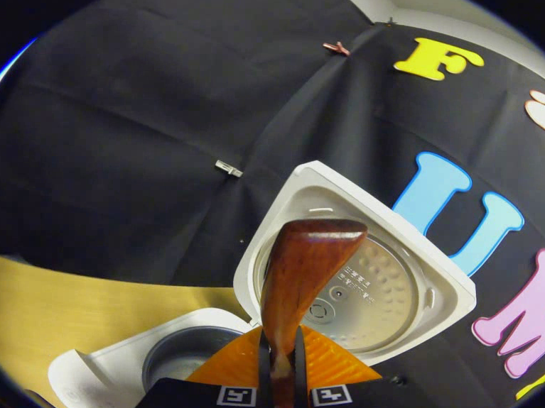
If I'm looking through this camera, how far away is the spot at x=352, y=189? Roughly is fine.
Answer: 7in
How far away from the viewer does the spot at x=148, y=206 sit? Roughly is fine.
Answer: 32in
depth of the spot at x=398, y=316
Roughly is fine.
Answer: 7in
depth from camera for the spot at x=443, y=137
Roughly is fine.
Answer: 19in
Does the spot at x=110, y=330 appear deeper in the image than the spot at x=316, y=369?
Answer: yes
